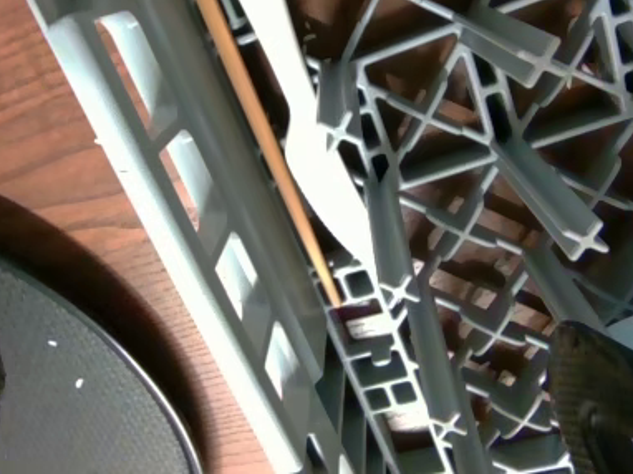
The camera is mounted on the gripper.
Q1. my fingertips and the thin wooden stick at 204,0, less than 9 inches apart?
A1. Yes

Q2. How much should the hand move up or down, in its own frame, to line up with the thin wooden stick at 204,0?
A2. 1.8 inches up

